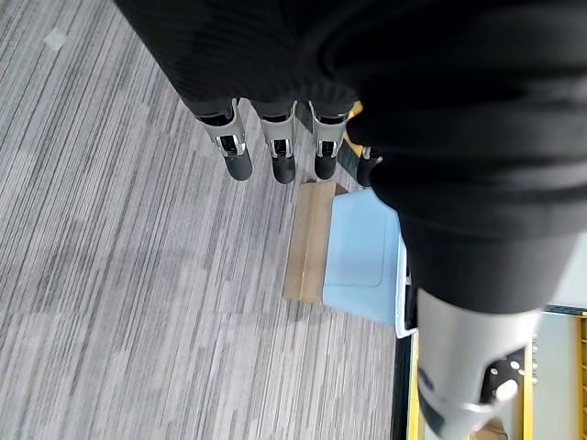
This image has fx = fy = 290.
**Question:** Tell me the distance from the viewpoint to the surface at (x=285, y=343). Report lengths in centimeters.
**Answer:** Approximately 91.8 centimeters.

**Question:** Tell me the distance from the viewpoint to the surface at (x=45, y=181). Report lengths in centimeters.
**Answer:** Approximately 46.0 centimeters.

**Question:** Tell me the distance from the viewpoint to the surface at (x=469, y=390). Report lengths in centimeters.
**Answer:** Approximately 8.3 centimeters.

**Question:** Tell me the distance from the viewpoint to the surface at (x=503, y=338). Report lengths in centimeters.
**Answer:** Approximately 7.0 centimeters.

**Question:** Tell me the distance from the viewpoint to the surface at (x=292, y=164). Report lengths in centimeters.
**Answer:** Approximately 17.7 centimeters.

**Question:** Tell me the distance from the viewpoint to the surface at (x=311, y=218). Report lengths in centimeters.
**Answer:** Approximately 91.5 centimeters.

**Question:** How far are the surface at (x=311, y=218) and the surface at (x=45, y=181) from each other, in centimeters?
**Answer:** I'd say 63.7 centimeters.

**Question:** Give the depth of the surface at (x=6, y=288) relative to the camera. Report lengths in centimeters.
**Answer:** It's 42.6 centimeters away.

